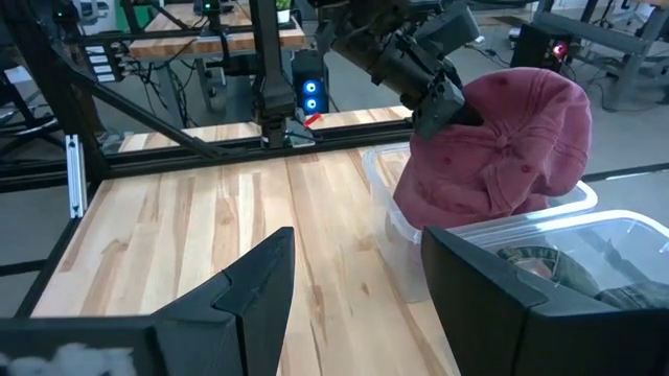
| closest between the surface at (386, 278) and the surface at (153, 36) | the surface at (386, 278) |
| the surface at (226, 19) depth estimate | 164 centimetres |
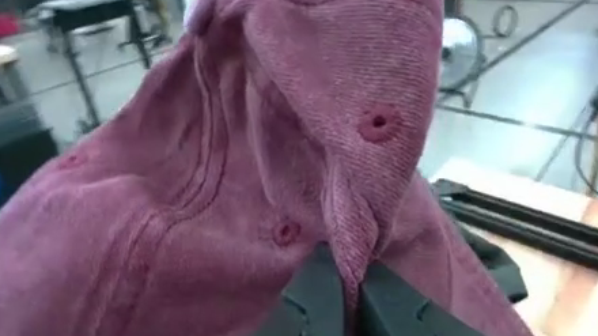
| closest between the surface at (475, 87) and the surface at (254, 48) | the surface at (254, 48) |
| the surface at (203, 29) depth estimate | 13 centimetres |
